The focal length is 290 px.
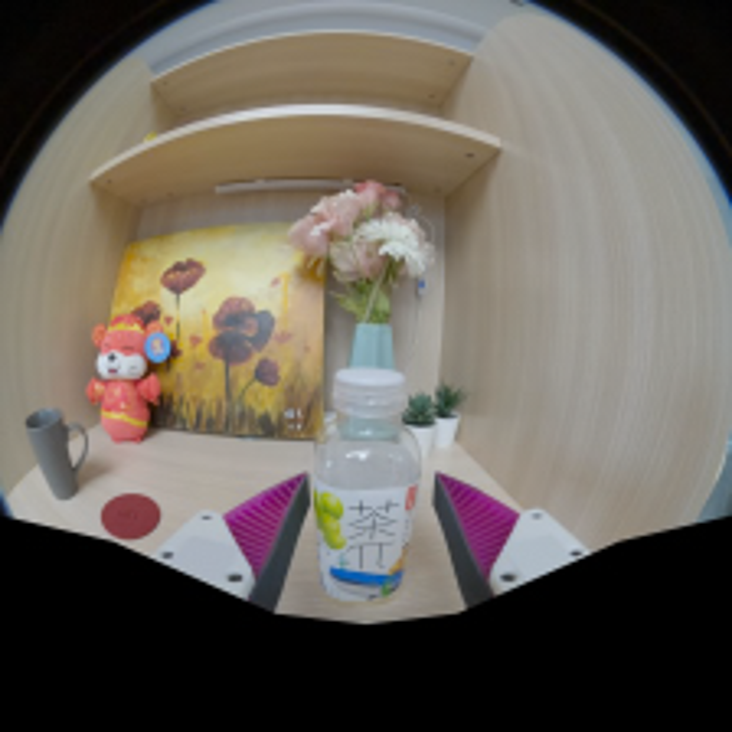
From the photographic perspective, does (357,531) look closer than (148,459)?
Yes

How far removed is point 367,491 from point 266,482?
257 millimetres

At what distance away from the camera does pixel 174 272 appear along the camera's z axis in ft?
1.476

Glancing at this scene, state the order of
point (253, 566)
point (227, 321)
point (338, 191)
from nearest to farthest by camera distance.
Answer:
1. point (253, 566)
2. point (227, 321)
3. point (338, 191)

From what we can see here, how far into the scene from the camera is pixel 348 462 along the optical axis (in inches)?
5.47

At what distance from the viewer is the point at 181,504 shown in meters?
0.250

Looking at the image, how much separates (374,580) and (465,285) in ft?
1.533

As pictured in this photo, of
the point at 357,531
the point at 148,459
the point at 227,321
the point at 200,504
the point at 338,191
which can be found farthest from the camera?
the point at 338,191

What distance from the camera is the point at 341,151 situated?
1.237ft

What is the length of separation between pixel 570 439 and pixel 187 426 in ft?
1.872

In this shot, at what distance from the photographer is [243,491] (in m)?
0.307

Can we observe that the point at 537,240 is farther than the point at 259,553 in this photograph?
Yes

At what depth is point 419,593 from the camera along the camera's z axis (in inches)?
6.83

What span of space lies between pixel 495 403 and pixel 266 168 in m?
0.567

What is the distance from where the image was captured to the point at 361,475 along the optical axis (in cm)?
13.7

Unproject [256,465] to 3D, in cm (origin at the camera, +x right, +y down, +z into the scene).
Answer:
(-16.1, 14.7, 37.8)

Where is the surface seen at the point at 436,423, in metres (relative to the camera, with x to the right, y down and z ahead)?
(0.109, 0.091, 0.433)

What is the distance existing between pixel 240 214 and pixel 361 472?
58.1cm

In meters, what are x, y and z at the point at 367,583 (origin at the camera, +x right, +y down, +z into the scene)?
(0.001, 0.147, 0.151)

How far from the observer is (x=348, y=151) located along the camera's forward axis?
0.376 metres

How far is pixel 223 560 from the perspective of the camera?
0.067 metres

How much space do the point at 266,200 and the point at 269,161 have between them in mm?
116

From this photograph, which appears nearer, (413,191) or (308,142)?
(308,142)
